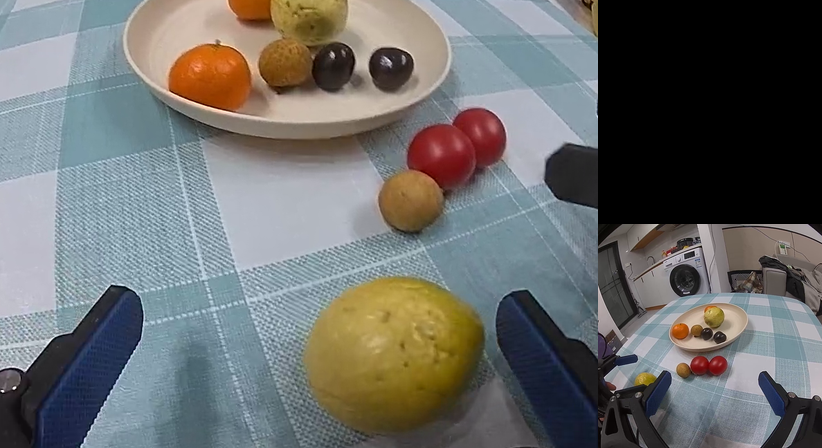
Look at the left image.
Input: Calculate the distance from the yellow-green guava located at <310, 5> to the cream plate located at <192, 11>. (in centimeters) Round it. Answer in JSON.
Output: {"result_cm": 10}
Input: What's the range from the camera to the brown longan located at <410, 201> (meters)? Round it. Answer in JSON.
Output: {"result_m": 0.16}
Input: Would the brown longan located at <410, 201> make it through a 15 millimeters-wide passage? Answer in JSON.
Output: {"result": false}
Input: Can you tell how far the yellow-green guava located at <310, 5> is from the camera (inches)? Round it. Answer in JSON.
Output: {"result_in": 9}
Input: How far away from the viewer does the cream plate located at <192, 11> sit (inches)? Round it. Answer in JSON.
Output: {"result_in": 11}
